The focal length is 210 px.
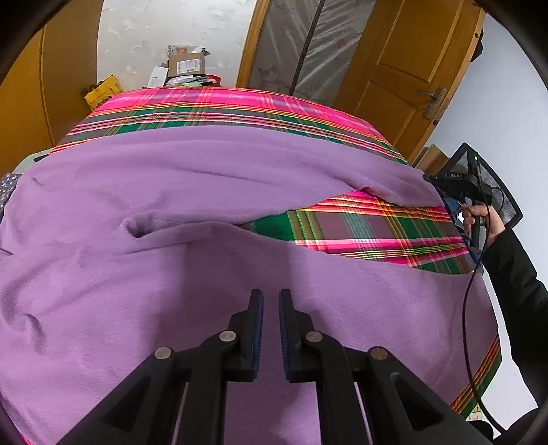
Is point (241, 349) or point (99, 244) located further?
point (99, 244)

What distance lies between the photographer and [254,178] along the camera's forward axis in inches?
8.55

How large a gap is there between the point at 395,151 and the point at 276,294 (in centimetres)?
52.1

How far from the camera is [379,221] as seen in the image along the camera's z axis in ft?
0.79

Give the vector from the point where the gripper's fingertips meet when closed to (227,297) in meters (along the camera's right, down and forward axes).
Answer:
(-0.030, 0.004, 0.007)

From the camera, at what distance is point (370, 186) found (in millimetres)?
262

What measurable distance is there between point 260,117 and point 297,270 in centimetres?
31.0

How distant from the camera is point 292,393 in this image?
109 millimetres

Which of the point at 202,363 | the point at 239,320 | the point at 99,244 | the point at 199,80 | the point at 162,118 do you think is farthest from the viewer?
the point at 199,80

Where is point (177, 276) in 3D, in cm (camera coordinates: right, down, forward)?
(-6.6, 2.6, 13.6)

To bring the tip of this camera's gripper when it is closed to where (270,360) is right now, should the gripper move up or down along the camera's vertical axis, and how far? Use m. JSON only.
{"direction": "down", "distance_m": 0.043}

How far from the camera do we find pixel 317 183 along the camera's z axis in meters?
0.24

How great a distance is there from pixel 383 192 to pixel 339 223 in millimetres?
111

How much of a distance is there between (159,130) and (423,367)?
0.41 meters

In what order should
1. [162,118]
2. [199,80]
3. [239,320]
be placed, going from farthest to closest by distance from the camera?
[199,80] → [162,118] → [239,320]

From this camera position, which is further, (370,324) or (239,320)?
(370,324)

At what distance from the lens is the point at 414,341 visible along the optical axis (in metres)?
0.14

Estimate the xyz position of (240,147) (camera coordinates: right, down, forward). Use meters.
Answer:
(-0.037, -0.110, 0.228)

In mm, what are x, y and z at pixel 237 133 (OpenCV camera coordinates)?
(-45, -140, 247)

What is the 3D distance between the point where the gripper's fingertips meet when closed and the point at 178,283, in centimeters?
6.5

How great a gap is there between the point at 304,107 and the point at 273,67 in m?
1.18

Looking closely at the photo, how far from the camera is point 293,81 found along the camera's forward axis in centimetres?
128.6

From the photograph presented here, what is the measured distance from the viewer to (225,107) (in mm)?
341

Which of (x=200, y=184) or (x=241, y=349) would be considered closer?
(x=241, y=349)

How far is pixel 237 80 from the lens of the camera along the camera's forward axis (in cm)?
100.8

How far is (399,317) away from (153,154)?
0.30 m

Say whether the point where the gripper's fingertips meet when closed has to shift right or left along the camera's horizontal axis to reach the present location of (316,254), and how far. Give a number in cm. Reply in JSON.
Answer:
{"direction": "right", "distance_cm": 3.8}
